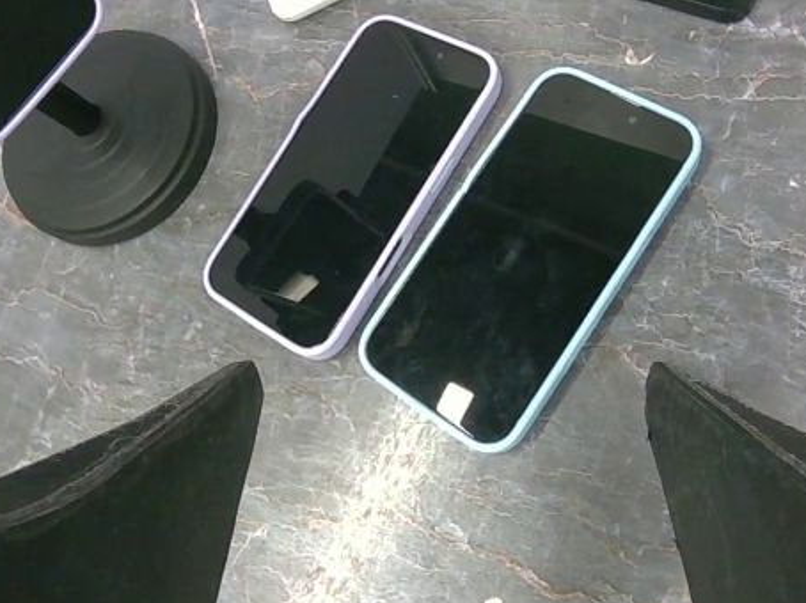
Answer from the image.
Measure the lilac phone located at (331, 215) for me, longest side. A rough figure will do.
15 centimeters
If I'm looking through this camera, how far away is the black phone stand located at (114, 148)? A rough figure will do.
33 centimeters
